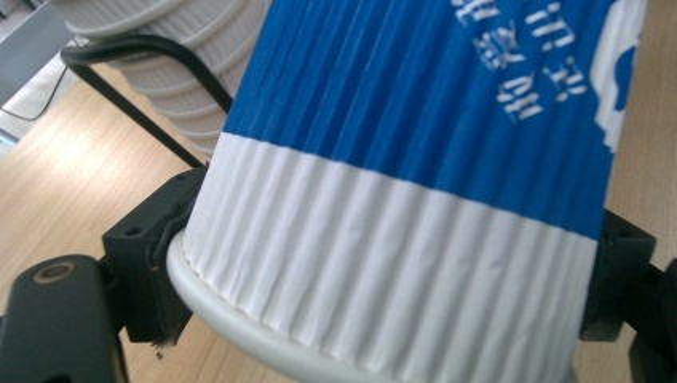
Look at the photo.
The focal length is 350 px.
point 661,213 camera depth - 16.0 centimeters.
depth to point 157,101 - 15.9 centimeters.
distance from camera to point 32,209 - 30.9 centimeters.
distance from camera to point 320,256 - 5.0 centimeters.
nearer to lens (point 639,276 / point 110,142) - Point 639,276.
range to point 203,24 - 13.0 centimeters.
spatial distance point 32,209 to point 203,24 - 29.8 centimeters.
